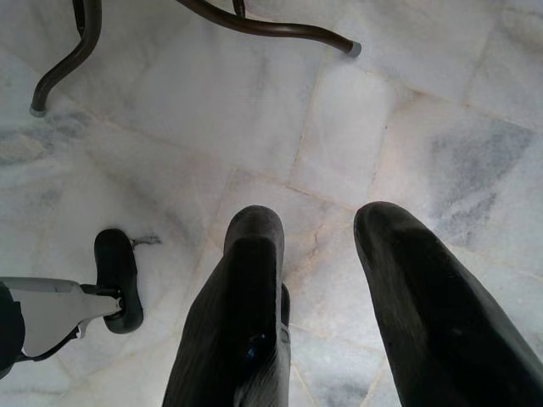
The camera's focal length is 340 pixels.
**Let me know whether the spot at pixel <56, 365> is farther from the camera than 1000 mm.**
Nope

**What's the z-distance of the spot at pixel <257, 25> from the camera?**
510 mm

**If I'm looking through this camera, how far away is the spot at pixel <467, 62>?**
634 mm

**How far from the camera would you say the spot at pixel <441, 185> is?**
629 mm

